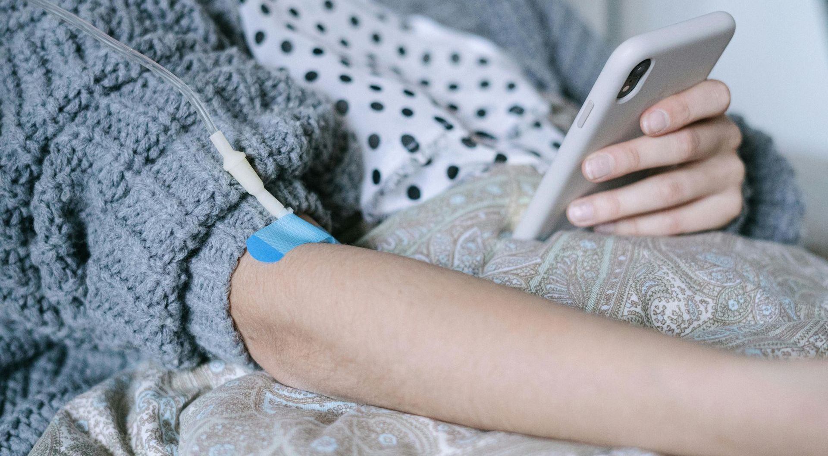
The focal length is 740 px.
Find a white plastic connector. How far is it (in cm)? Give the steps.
Pixel: (247, 175)
Edges: (212, 134), (281, 216)
Size in pixels = √((281 - 212)² + (216 - 134)²) = 107 px
Actual size ≈ 4.9 cm
Depth = focal length × actual size / size in pixels = 740 × 4.9 / 107 = 33.9 cm
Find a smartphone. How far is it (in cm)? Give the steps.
Pixel: (623, 109)
Edges: (514, 237), (718, 11)
Size in pixels = √((718 - 514)² + (237 - 11)²) = 304 px
Actual size ≈ 15.6 cm
Depth = focal length × actual size / size in pixels = 740 × 15.6 / 304 = 38.0 cm
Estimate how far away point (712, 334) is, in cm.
34.5
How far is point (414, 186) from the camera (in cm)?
44.9
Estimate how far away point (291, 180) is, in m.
0.373
